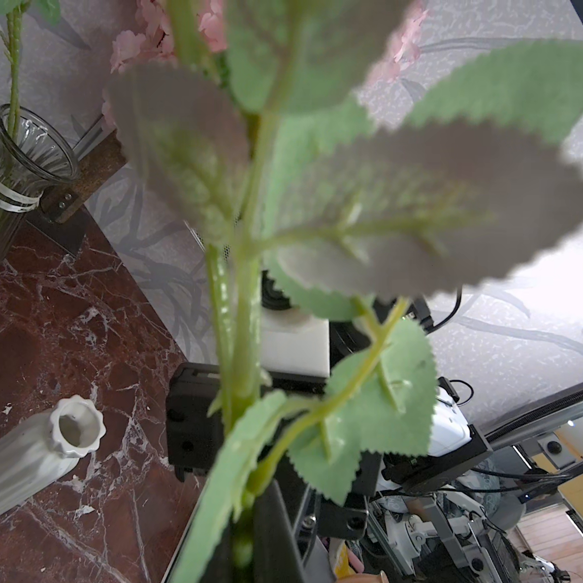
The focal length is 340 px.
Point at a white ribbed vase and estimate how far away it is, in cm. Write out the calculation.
Pixel: (41, 449)
Opposite edges: (3, 436), (39, 490)
Size in pixels = sqrt((39 - 3)**2 + (490 - 436)**2) = 65 px
True size ~ 5.6 cm
Distance from the camera = focal length * true size / size in pixels = 340 * 5.6 / 65 = 29.3 cm
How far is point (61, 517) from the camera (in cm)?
42.2
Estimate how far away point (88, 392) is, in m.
0.548
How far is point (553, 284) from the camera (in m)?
0.670
